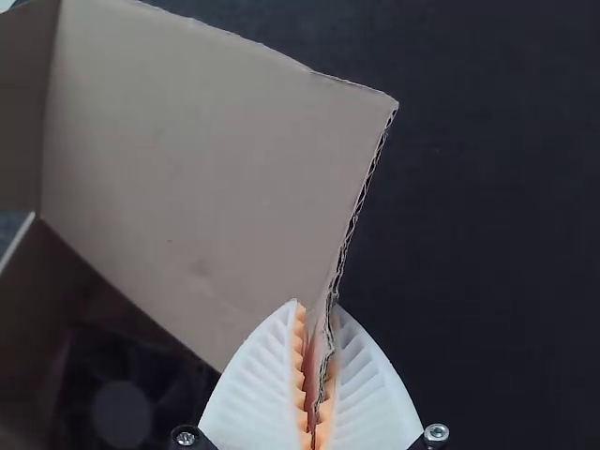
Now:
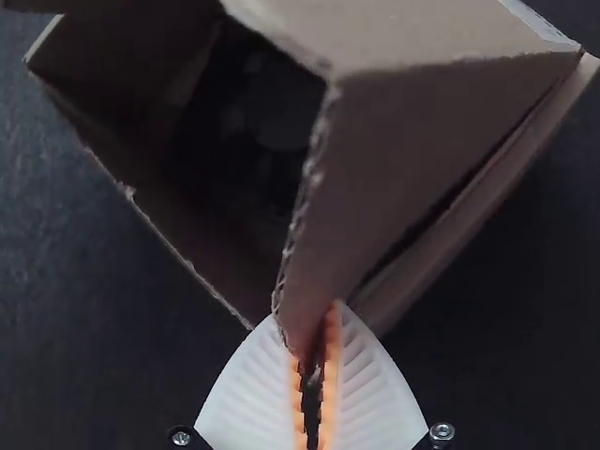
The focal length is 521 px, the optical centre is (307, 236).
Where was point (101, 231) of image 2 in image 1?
out of view
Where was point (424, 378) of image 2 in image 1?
out of view
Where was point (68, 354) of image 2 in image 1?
out of view
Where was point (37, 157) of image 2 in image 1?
out of view
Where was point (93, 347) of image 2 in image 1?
out of view
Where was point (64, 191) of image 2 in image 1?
out of view
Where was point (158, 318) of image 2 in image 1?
out of view
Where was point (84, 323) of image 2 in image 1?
out of view
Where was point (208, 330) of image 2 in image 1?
out of view
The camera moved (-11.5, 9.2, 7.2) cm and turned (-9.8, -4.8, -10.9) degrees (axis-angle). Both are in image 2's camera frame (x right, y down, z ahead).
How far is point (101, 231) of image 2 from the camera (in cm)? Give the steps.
Match in image 1: out of view, so can't triangulate
Estimated depth ≈ 25.6 cm
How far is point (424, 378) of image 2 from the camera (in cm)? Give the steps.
Match in image 1: out of view, so can't triangulate
Estimated depth ≈ 21.0 cm
